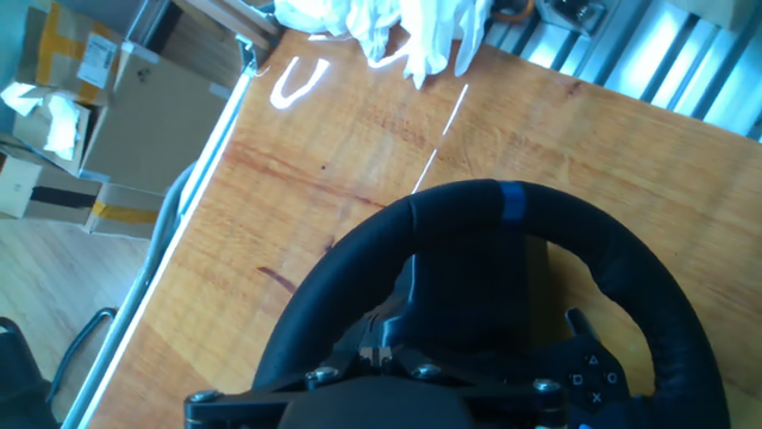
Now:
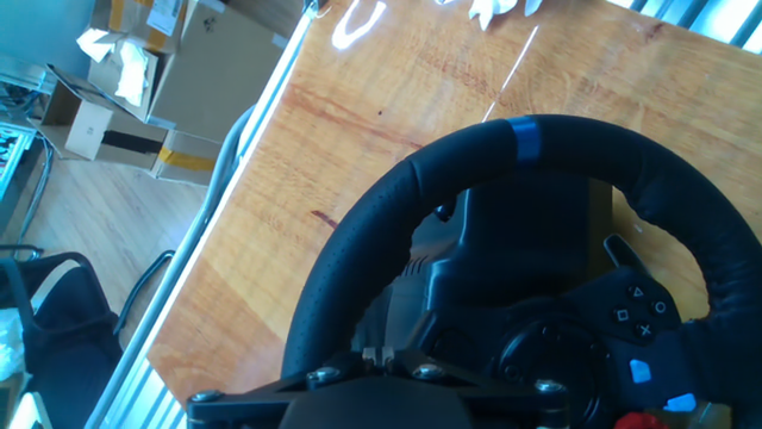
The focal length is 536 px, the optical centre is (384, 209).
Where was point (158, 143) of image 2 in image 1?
[92, 197]
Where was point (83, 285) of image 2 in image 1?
[12, 352]
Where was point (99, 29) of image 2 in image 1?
[25, 83]
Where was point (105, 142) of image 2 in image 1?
[34, 198]
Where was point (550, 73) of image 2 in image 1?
[482, 128]
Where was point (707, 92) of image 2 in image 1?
[624, 144]
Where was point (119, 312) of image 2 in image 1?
[52, 378]
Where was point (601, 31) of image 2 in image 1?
[526, 89]
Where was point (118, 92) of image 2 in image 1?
[47, 146]
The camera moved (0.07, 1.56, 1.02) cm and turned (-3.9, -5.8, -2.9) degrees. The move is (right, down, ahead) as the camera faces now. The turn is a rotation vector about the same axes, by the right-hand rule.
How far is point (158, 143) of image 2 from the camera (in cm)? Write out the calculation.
Match in image 1: (92, 197)
Lens distortion: small
Without the rotation = (92, 197) rotated by (3.9, 5.8, 2.9) degrees = (160, 149)
Shift in y = 149 - 143 = 6 px, too small to triangulate
Depth ≈ 170.9 cm
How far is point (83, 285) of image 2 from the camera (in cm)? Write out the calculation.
Match in image 1: (12, 352)
Lens distortion: small
Without the rotation = (12, 352) rotated by (3.9, 5.8, 2.9) degrees = (87, 290)
Shift in y = 290 - 285 = 5 px, too small to triangulate
Depth ≈ 156.7 cm
